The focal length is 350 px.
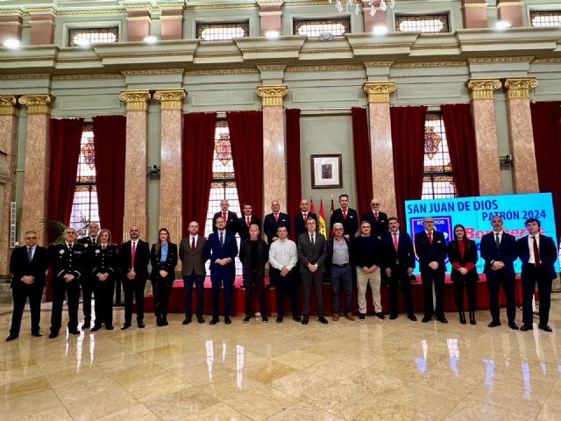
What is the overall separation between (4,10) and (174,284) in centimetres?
693

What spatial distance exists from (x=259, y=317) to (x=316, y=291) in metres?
0.88

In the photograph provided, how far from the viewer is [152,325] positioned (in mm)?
4375

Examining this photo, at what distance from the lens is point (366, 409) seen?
2.12 meters

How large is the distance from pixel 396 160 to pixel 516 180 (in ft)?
7.47

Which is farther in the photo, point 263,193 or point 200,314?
point 263,193

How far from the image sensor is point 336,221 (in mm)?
5516

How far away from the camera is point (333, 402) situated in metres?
2.22

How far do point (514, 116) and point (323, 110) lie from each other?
3.73 meters

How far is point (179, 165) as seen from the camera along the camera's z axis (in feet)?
22.6

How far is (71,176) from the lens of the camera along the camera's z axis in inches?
276

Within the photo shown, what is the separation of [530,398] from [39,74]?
29.9 ft

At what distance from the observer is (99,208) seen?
6.87 m

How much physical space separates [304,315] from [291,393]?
206 cm

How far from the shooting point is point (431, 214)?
600 cm

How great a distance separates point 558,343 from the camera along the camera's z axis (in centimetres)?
340

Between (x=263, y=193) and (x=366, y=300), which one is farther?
(x=263, y=193)

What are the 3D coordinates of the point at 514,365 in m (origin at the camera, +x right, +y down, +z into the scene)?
(1.90, 1.25, 2.80)

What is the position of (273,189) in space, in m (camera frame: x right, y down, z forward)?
(-0.13, -0.40, 6.79)

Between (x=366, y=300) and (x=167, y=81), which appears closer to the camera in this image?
(x=366, y=300)

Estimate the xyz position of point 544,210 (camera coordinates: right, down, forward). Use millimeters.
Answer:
(4409, -7, 5785)
